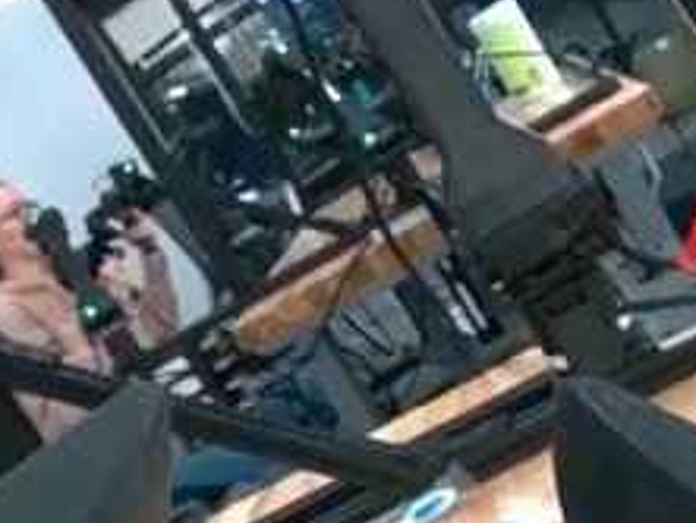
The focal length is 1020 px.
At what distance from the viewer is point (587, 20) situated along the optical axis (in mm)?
4234

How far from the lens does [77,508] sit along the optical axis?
7.5 cm

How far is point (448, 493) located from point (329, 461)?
77 mm

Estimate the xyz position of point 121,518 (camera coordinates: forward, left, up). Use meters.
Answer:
(0.082, 0.019, -0.021)

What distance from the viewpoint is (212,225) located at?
219.3cm

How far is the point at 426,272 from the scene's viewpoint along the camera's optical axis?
65.97 inches

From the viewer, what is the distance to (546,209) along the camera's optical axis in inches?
23.30

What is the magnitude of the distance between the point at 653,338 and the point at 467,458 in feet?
0.434

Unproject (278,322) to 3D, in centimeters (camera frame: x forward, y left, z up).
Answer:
(169.2, 11.7, -10.1)

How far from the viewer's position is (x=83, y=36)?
234.7 cm

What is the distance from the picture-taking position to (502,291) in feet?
2.052

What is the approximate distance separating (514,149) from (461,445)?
0.611 ft

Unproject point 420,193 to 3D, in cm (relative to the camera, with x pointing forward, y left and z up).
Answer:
(167.9, -11.4, 11.0)

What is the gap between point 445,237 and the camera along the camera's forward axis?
5.431 feet

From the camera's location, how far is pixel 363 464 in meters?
0.645

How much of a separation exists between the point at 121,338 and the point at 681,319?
146.9cm
